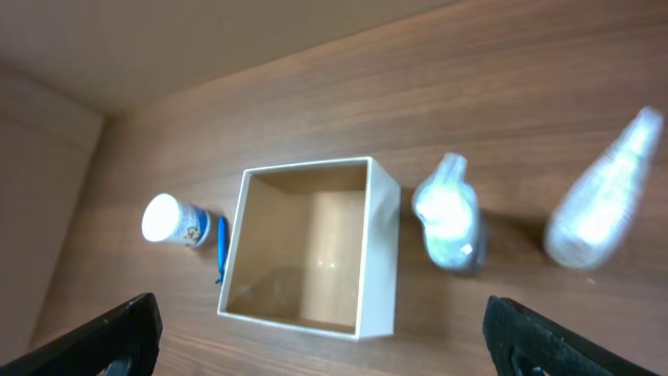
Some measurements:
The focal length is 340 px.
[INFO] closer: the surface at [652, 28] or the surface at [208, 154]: The surface at [652, 28]
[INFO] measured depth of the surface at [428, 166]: 45.9 centimetres
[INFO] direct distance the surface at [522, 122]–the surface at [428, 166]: 12.5 centimetres
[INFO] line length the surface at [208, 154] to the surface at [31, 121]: 54.1 centimetres
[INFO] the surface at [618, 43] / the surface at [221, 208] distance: 62.5 centimetres
